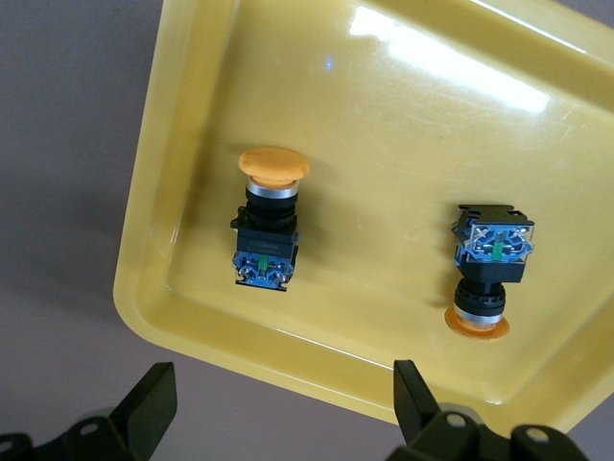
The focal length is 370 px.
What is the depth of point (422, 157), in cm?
20.6
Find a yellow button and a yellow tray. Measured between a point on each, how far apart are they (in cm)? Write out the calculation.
Yellow button: pixel (273, 167), depth ≈ 19.2 cm
Yellow tray: pixel (423, 108), depth ≈ 19.5 cm
Offset in the image plane ≈ 8.5 cm
Depth offset = 19.5 - 19.2 = 0.3 cm
Total distance = √(offset in the image plane² + depth offset²) = √(8.5² + 0.3²) = 8.5 cm
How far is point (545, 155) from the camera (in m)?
0.200
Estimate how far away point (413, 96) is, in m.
0.192
